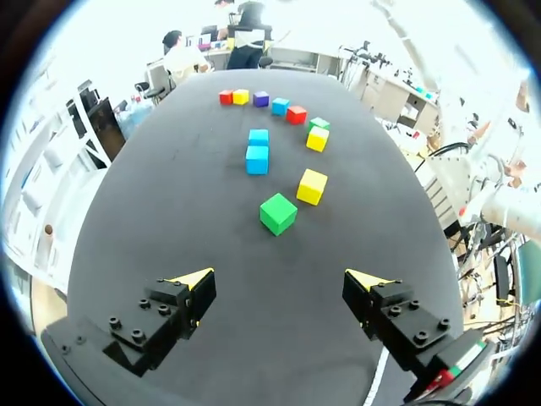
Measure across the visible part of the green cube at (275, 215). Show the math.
Actual size ≈ 3.8 cm
Opposite edges: (266, 225), (289, 202)
Size in the image = √((289 − 266)² + (225 − 202)²) = 33 px
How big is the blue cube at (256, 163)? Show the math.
Actual size ≈ 4.3 cm
Opposite edges: (256, 145), (256, 174)
Size in the image = 174 − 145 = 29 px
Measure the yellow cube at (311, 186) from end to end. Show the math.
Actual size ≈ 4.0 cm
Opposite edges: (306, 201), (316, 173)
Size in the image = √((316 − 306)² + (201 − 173)²) = 30 px
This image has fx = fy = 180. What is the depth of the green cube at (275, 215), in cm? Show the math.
Depth = focal length × actual size / size in the image = 180 × 3.8 / 33 = 20.7 cm
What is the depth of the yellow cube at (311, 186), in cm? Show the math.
Depth = focal length × actual size / size in the image = 180 × 4.0 / 30 = 24.0 cm
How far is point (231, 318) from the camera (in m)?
0.151
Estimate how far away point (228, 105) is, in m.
0.389
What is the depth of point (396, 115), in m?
1.595
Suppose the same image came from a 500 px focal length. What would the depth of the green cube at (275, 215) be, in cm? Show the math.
Depth = focal length × actual size / size in the image = 500 × 3.8 / 33 = 57.6 cm
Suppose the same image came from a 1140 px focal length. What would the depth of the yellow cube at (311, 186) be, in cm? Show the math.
Depth = focal length × actual size / size in the image = 1140 × 4.0 / 30 = 152.0 cm
